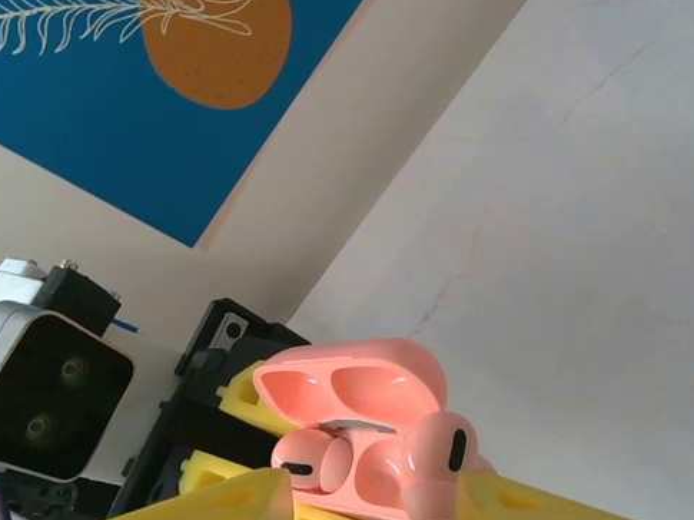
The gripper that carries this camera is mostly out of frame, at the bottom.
From the jaws, how far left or right is the earbud at (316, 457)? Tell me briefly. -> Close to 1.4 cm left.
How far in the gripper's pointing direction does the earbud at (316, 457) lie beyond the fingertips? Tell me briefly. -> 3.6 cm along the approach axis.
